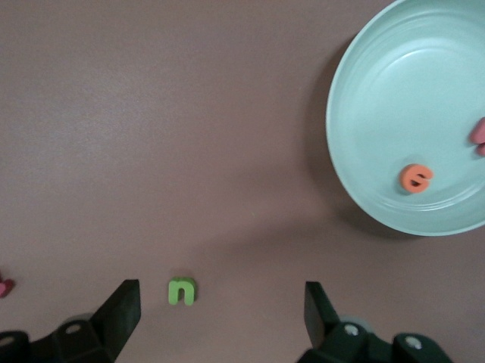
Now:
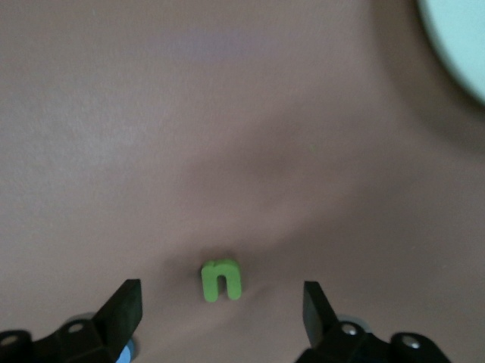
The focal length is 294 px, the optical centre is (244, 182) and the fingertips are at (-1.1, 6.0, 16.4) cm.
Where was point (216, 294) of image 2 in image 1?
[176, 300]
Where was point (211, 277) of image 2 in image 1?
[175, 288]
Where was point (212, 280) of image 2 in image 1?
[175, 291]
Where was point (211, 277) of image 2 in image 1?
[175, 289]
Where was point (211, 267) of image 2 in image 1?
[175, 282]
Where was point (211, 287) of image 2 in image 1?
[173, 295]
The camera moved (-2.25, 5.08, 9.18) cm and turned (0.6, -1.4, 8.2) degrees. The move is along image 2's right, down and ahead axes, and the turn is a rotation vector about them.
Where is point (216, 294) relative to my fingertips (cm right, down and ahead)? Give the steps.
Match in image 1: (176, 300)
Lens distortion: small
With the camera's turn undone = (176, 300) rotated by (-0.6, 1.4, -8.2) degrees = (201, 311)
Shift in y = 311 − 294 = 17 px
Pixels from centre = 311 − 182 = 129 px
Depth = (focal length × move down − pixels from centre × move ahead) / shift = (294 × 5.08 − 129 × 9.18) / 17 = (1493.52 − 1184.22) / 17 = 309.3 / 17 = 18.2 cm
Right of the camera = (x − centre x) × depth / focal length = (216 − 244) × 18.2 / 294 = -1.7 cm
Down from the camera = (y − centre y) × depth / focal length = (294 − 182) × 18.2 / 294 = 6.9 cm
From the fingertips = (right, down, depth) − fingertips = (-1.7, 6.9, 18.2) − (-1.1, 6.0, 16.4) = (-0.6, 0.9, 1.8) cm
Would closing now pinch that exact spot? no
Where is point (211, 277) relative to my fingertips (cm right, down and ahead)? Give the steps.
Match in image 1: (175, 288)
Lens distortion: small, but the shift is too small to rely on once the turn is undone
Estimated depth ≈ 17.7 cm
Right of the camera = (x − centre x) × depth / focal length = (211 − 244) × 17.7 / 294 = -2.0 cm
Down from the camera = (y − centre y) × depth / focal length = (277 − 182) × 17.7 / 294 = 5.7 cm
From the fingertips = (right, down, depth) − fingertips = (-2.0, 5.7, 17.7) − (-1.1, 6.0, 16.4) = (-0.9, -0.3, 1.3) cm
Would closing now pinch that exact spot? maybe
